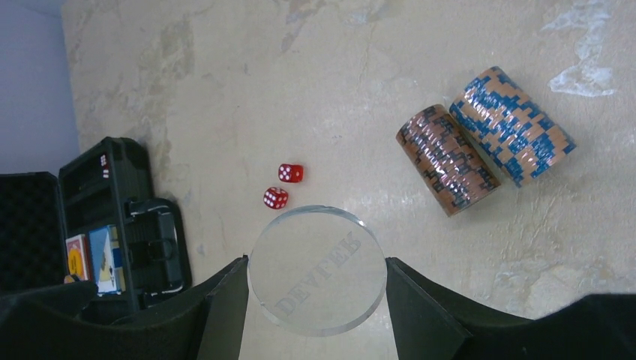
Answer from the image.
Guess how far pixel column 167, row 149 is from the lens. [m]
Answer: 0.455 meters from the camera.
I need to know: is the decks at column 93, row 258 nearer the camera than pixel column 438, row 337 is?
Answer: No
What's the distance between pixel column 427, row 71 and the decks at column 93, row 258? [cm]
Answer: Straight line: 50.1 centimeters.
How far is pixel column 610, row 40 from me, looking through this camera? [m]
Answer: Close to 0.190 meters.
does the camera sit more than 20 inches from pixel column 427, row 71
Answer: No
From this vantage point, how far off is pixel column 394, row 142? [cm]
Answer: Around 26.8 centimeters.
